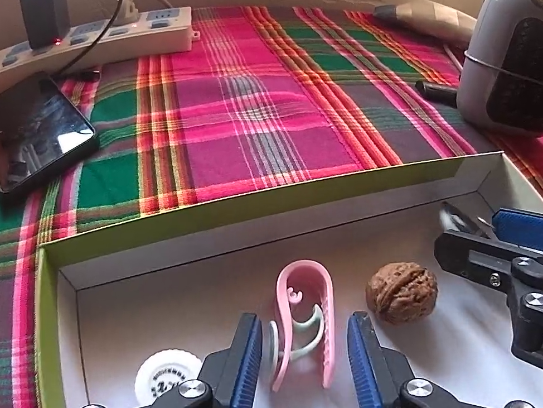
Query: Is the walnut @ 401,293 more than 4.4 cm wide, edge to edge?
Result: no
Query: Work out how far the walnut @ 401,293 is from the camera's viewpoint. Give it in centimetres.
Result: 12.7 cm
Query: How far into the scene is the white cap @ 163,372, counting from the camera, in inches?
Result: 3.9 in
